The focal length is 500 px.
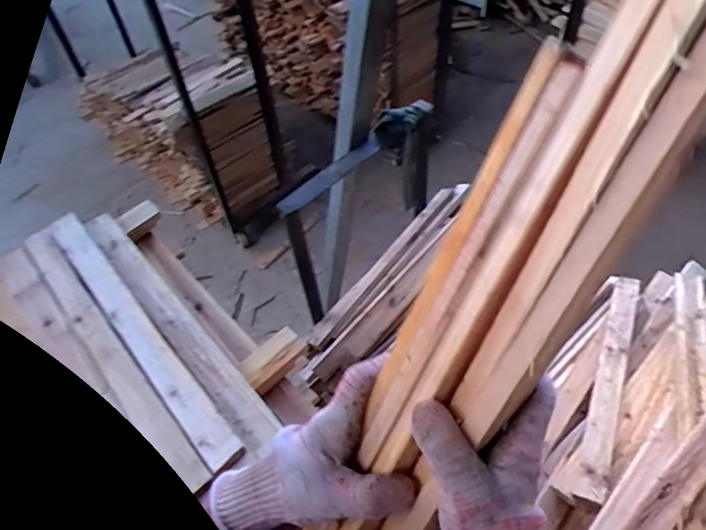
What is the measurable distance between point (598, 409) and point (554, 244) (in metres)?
0.639

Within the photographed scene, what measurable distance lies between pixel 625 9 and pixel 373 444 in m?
0.293

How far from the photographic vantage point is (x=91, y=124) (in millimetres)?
2368

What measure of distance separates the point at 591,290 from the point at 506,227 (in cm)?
5.9

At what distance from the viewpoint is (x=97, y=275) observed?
66.3 centimetres

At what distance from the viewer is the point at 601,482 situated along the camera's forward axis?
704 millimetres

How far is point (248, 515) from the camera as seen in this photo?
13.95 inches

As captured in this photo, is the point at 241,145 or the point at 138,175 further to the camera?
the point at 138,175

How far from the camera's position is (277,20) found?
2403 mm

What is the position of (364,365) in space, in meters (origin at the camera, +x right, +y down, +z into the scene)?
(0.008, 0.073, 0.358)

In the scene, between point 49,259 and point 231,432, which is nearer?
point 231,432

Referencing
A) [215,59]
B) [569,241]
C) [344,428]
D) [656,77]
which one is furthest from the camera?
[215,59]

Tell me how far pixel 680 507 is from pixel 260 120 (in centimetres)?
192.1

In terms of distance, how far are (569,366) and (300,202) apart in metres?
0.568

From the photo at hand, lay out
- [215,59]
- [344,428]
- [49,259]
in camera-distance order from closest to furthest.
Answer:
[344,428] → [49,259] → [215,59]

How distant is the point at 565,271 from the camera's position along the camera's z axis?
26.1 centimetres

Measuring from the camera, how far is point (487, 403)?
0.298 metres

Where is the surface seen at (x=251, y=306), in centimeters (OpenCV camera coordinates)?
(-46.3, 19.1, 227.0)

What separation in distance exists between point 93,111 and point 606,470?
241.6 cm

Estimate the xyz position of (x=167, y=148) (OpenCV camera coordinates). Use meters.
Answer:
(-0.768, -0.483, 2.050)

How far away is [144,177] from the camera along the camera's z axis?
2.422 m

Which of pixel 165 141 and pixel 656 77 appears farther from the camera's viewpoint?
pixel 165 141

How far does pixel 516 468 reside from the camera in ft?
0.995
